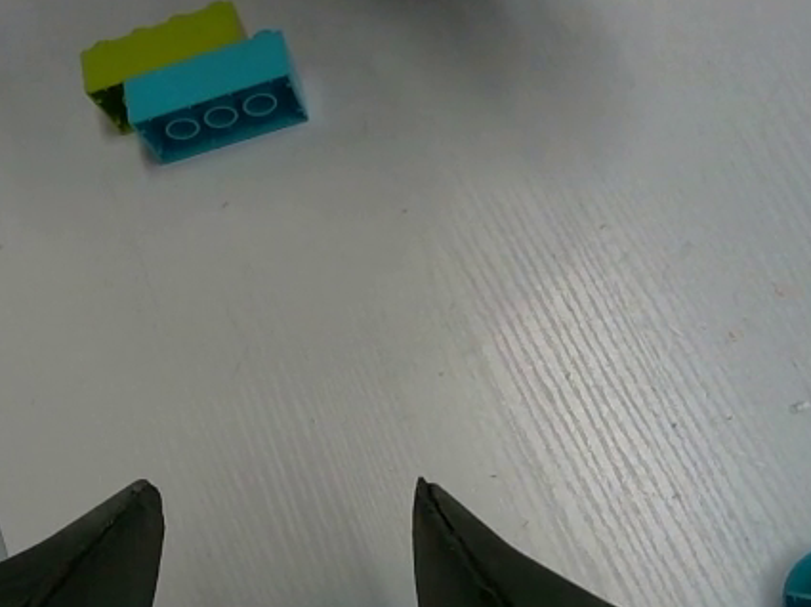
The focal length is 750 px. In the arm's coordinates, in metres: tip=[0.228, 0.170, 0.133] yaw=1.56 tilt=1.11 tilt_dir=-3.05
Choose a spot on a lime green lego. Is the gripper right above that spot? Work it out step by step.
Lime green lego: at (187, 35)
Going straight down, the gripper lands at: (365, 534)
Error right in the image ≈ -0.062 m
Error up in the image ≈ 0.184 m
Image right, in the arm's axes = (cos(yaw), sin(yaw)) = (cos(1.56), sin(1.56)) = (0.011, 1.000)
Image up, in the arm's axes = (-sin(yaw), cos(yaw)) = (-1.000, 0.011)
Move = error right × image right + error up × image up = -0.062 × (0.011, 1.000) + 0.184 × (-1.000, 0.011) = (-0.185, -0.060) m
New position = tip + move = (0.228, 0.170) + (-0.185, -0.060) = (0.043, 0.110) m
Length of the move = √((-0.185)² + (-0.060)²) = 0.194 m
Lined up (within 0.02 m)? 0.194 ≥ 0.02, so no
